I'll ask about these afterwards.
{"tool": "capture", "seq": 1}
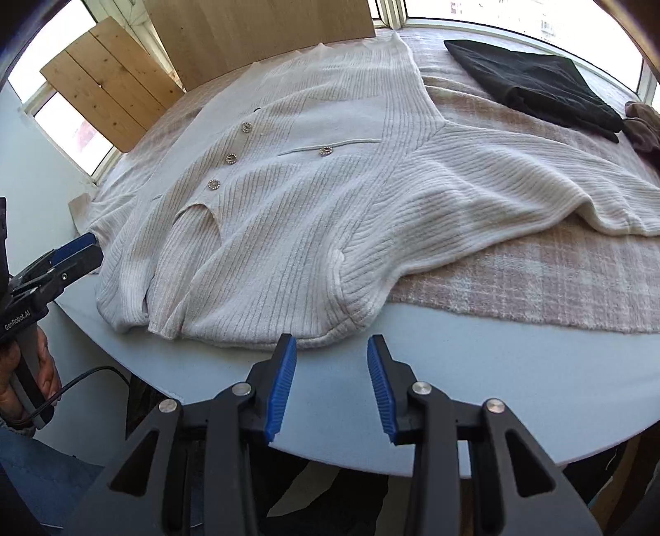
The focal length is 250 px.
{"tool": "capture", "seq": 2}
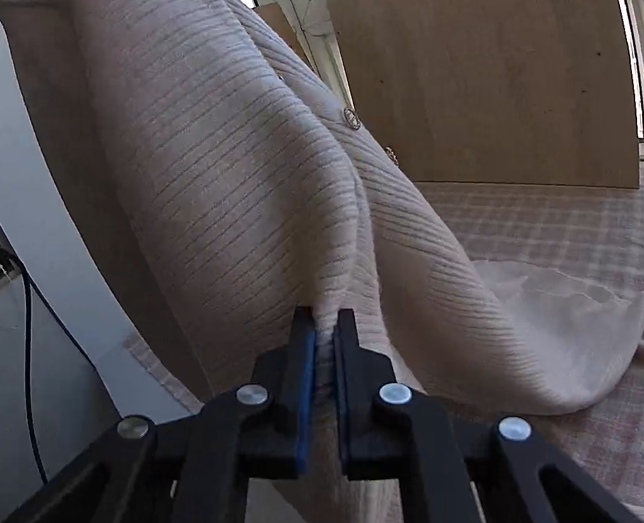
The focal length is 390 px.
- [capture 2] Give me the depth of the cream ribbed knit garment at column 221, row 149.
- 0.114 metres
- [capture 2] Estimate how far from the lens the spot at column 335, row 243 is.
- 0.117 metres
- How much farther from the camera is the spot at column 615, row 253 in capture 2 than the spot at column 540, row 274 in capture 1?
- 0.240 metres
